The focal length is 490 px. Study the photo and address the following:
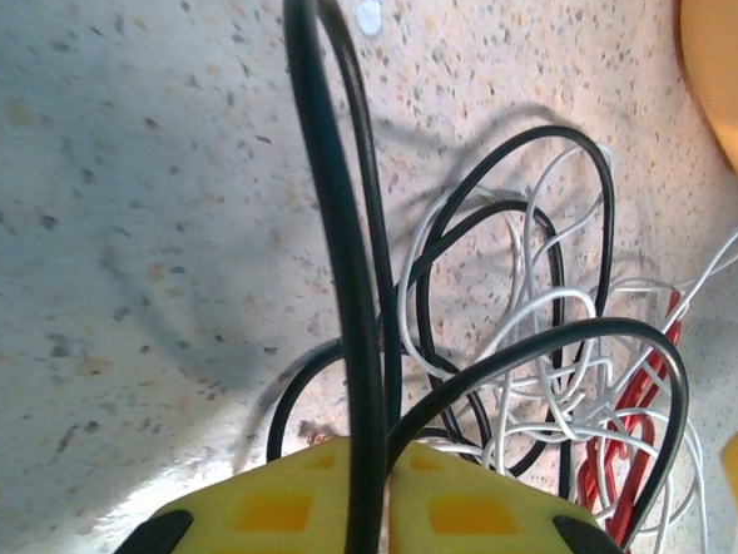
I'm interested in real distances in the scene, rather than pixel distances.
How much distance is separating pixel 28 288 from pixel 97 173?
22mm

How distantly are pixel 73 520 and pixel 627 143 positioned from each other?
20.1 centimetres

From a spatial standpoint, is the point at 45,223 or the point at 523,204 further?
the point at 523,204

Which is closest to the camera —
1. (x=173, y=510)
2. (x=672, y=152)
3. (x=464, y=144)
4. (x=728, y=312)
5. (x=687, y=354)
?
(x=173, y=510)

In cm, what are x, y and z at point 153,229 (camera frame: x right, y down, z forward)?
(-3.9, -0.8, 8.7)

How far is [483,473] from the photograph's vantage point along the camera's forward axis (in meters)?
0.074

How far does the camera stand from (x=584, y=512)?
0.064 m

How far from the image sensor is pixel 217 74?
90 mm

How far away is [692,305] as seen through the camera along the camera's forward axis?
24.4 centimetres

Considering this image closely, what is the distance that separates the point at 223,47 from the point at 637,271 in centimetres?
18.3

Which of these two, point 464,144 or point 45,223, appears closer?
point 45,223

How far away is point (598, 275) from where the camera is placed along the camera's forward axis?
0.605 ft

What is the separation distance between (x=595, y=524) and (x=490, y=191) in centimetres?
9.7

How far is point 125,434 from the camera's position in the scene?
8.9 centimetres

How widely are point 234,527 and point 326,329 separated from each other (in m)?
0.056

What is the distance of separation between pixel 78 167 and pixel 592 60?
0.507 ft

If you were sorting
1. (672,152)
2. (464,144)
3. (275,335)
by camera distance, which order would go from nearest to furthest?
(275,335) → (464,144) → (672,152)

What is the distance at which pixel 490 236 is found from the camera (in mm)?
143

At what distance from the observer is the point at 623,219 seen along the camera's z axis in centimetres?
18.9

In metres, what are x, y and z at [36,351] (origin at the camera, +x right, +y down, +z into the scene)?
(-0.055, 0.012, 0.079)

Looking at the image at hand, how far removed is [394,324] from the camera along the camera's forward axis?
0.360ft

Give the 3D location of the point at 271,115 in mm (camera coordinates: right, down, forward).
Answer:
(-20, -32, 97)

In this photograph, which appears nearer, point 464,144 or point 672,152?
point 464,144
